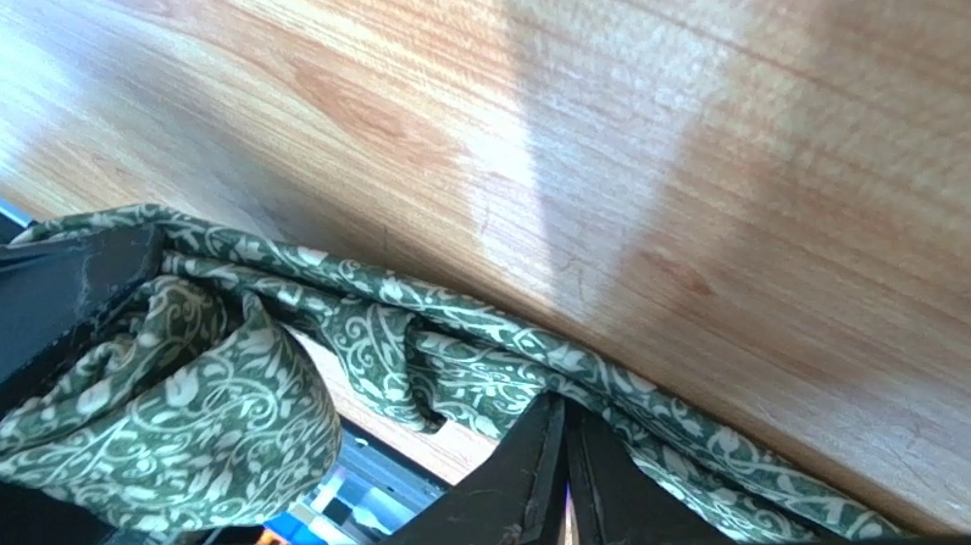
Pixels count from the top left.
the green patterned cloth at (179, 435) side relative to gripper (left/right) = Left.
